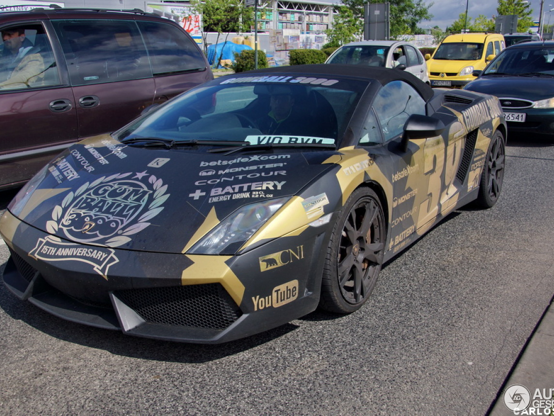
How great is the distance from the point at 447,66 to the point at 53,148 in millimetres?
13162

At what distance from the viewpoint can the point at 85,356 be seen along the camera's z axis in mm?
2752

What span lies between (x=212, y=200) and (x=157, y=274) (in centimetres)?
49

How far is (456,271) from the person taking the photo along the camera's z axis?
12.9ft

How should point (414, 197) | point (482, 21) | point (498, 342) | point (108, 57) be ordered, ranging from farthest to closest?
point (482, 21)
point (108, 57)
point (414, 197)
point (498, 342)

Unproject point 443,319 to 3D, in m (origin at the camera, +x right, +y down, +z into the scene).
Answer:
(0.94, 0.63, 3.22)

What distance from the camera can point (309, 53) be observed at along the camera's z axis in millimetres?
28109

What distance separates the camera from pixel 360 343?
2.93 meters

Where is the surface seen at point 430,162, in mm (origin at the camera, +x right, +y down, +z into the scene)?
(1074, -315, 3968)

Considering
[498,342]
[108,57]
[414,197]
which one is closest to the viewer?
[498,342]

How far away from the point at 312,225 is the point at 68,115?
3669 millimetres

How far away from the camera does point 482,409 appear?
7.97 feet

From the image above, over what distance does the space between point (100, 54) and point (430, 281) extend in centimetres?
418

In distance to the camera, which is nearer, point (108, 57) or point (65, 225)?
point (65, 225)

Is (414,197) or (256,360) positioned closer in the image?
(256,360)

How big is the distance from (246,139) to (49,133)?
2.81 meters

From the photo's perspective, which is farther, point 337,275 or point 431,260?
point 431,260

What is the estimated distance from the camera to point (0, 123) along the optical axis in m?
5.00

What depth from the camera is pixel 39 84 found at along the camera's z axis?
5384 mm

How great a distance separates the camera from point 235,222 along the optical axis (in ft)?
8.66

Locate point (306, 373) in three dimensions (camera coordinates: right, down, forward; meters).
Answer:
(0.14, 0.78, 2.65)

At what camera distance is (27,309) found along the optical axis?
3.24 meters

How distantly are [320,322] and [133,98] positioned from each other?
386 cm
